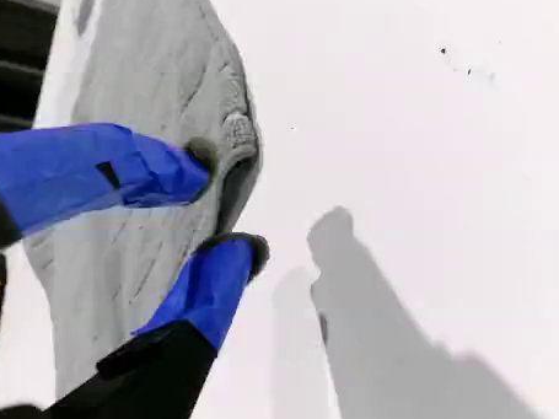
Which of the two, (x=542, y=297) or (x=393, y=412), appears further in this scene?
(x=393, y=412)

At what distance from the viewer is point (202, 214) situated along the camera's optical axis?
0.213m

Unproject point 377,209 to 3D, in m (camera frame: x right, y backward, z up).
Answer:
(0.024, -0.134, 0.000)

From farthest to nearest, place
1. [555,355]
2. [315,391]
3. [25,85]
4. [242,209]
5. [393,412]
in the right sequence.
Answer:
[25,85] > [242,209] > [315,391] > [393,412] > [555,355]

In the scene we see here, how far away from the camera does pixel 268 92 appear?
0.186m

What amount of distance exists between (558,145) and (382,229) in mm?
46

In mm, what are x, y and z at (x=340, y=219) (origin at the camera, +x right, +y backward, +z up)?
(16, -145, -3)

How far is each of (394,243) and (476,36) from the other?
0.048 metres

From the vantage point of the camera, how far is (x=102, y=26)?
0.406 m

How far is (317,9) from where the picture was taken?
0.167 m

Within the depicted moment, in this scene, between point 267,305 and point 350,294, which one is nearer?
point 350,294

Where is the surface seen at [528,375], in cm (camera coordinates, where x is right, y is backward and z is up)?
(4.3, -9.6, -2.8)

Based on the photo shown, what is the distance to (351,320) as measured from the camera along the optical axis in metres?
0.137

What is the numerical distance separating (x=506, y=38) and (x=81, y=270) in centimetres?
33.3

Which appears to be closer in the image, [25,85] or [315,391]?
[315,391]

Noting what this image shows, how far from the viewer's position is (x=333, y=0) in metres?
0.160

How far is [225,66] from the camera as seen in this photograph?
21.1cm

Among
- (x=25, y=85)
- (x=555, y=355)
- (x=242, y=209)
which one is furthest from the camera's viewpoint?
(x=25, y=85)

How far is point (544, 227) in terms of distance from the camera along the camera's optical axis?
96mm

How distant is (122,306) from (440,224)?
0.212m

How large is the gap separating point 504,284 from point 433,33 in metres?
0.058

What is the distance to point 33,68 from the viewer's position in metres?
2.347

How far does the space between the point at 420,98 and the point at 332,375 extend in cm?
7.1
